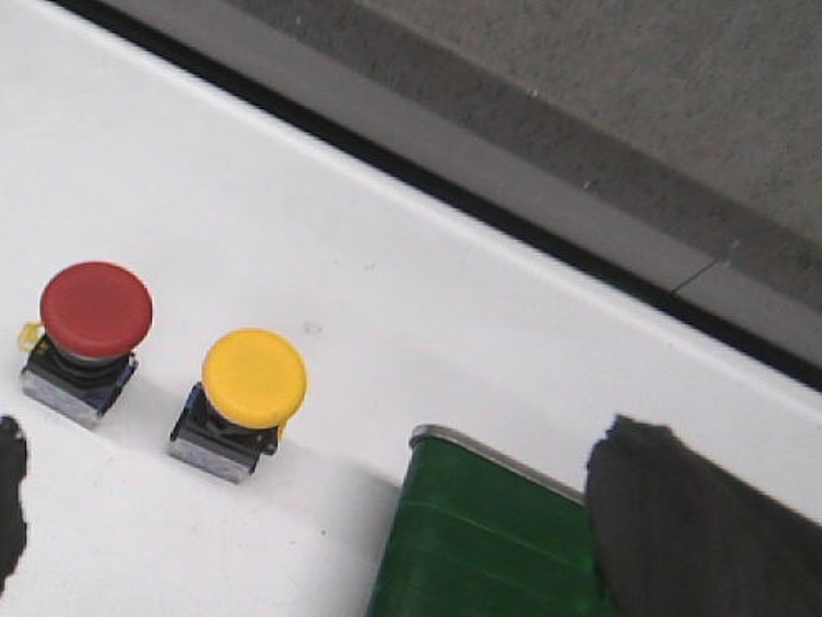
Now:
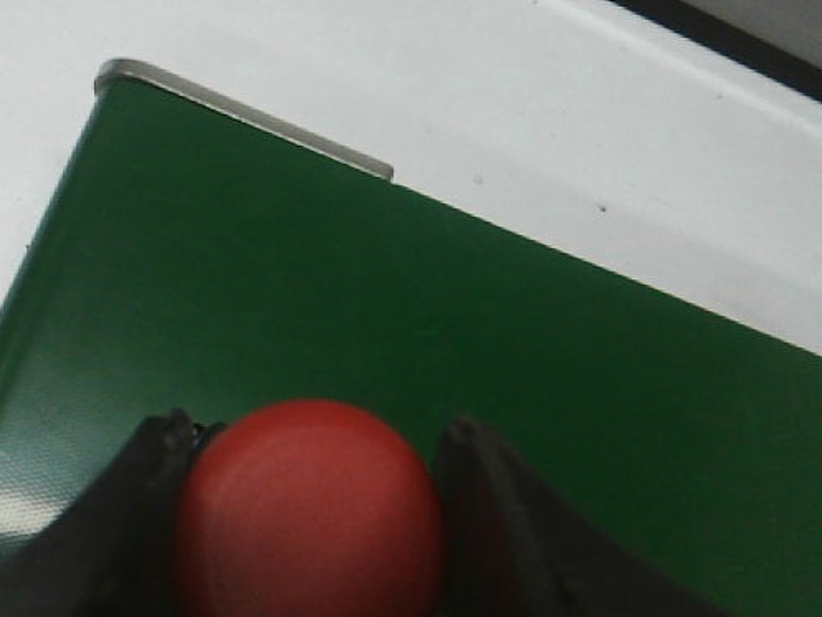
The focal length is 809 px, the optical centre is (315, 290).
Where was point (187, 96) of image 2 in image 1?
[479, 454]
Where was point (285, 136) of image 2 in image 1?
[542, 485]
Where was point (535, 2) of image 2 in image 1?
[669, 345]
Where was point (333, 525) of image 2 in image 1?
out of view
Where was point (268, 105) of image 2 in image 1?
[482, 424]
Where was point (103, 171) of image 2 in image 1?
[430, 508]
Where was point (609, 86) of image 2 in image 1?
[732, 417]
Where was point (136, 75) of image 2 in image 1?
[441, 436]
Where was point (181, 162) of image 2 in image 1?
[478, 503]
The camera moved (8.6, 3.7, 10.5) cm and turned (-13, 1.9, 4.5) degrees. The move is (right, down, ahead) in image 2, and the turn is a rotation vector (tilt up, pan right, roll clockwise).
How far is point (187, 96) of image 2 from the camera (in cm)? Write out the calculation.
Same point in image 1: (479, 454)
Lens distortion: small
With the camera's turn undone = (479, 454) rotated by (13, -1.9, -4.5) degrees = (453, 256)
Parallax in x = 453 - 187 = 266 px
Pixels from centre = 453 - 315 = 138 px
Depth = (focal length * move right - pixels from centre * move ahead) / parallax = (809 * 8.6 - 138 * 10.5) / 266 = (6957.4 - 1449) / 266 = 5508.4 / 266 = 20.7 cm
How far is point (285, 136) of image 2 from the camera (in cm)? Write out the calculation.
Same point in image 1: (542, 485)
Lens distortion: small
With the camera's turn undone = (542, 485) rotated by (13, -1.9, -4.5) degrees = (515, 281)
Parallax in x = 515 - 285 = 230 px
Pixels from centre = 515 - 315 = 200 px
Depth = (focal length * move right - pixels from centre * move ahead) / parallax = (809 * 8.6 - 200 * 10.5) / 230 = (6957.4 - 2100) / 230 = 4857.4 / 230 = 21.1 cm
